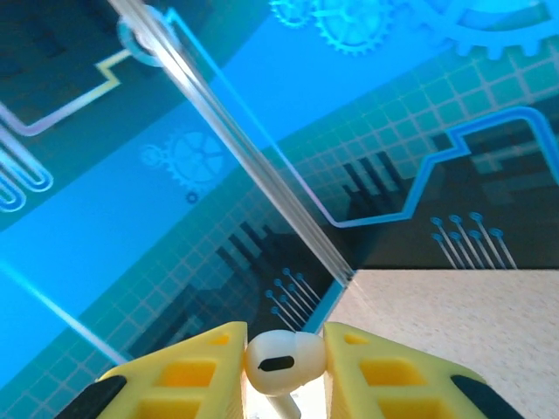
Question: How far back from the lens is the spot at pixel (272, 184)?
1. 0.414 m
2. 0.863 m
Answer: 2. 0.863 m

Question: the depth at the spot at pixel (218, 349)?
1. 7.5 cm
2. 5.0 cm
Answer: 1. 7.5 cm

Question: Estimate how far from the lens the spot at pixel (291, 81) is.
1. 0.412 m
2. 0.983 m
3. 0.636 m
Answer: 3. 0.636 m

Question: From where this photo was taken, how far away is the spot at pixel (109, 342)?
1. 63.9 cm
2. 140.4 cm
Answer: 1. 63.9 cm

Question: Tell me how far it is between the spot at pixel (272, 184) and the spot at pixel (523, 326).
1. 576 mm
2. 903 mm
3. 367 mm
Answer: 1. 576 mm

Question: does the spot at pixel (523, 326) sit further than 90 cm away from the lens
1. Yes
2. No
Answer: 2. No

